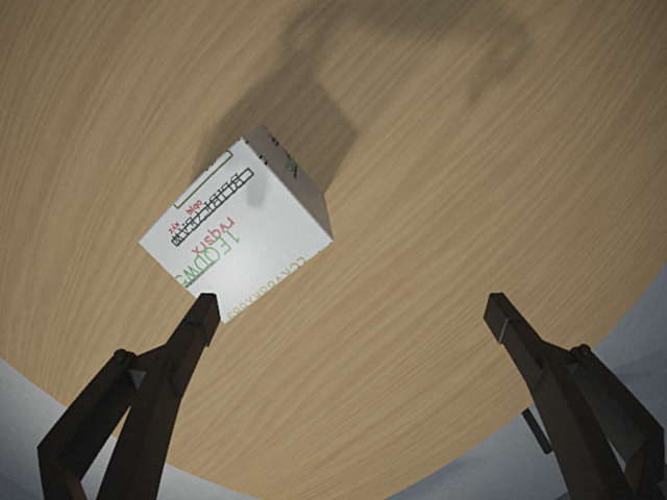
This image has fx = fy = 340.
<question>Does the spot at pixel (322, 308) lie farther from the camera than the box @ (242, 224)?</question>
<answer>yes</answer>
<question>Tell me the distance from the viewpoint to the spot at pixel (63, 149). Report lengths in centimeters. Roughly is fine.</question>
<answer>22 centimeters</answer>
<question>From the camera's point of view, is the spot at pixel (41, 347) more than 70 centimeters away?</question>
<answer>no</answer>
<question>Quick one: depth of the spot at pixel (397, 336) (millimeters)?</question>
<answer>332 millimeters</answer>
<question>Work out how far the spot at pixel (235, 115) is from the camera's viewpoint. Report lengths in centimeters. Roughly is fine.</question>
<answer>23 centimeters</answer>
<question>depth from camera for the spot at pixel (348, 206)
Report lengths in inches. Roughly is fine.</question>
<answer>11 inches</answer>
